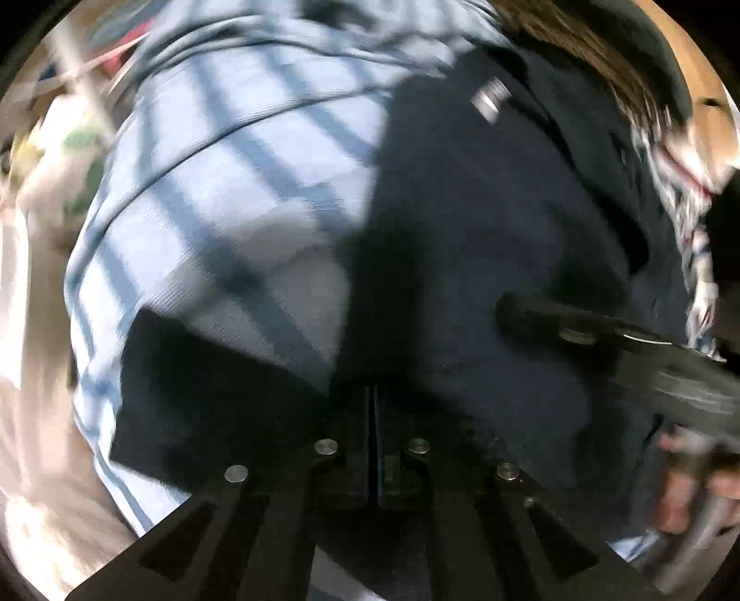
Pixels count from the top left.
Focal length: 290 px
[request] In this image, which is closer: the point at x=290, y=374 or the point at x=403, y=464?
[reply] point at x=403, y=464
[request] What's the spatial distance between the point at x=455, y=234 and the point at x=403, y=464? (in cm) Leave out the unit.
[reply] 10.6
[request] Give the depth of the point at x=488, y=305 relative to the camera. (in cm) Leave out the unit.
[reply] 13.1
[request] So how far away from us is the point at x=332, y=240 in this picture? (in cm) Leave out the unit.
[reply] 11.4
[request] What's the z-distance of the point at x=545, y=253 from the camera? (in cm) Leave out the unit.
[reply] 14.4
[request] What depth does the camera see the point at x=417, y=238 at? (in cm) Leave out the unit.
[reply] 12.5
